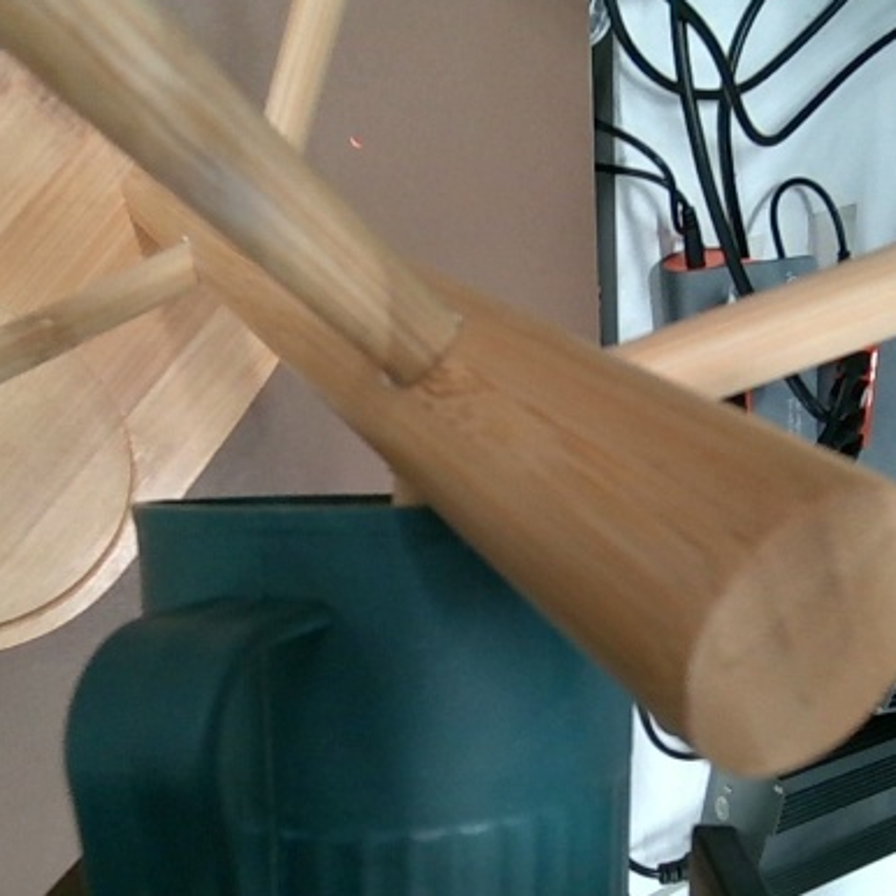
Suppose someone insists the thick wooden peg at <658, 530> is not closer to the camera than the cup at <358, 792>. Are they right or wrong?
wrong
With x counting up from the image's left edge, would assigning the thick wooden peg at <658, 530>'s x to the cup at <358, 792> by mistake give an x that is too large or too small?
too large
Someone directly behind the camera, looking where it looks, wants to face the thick wooden peg at <658, 530>. Should they turn right or left?
right
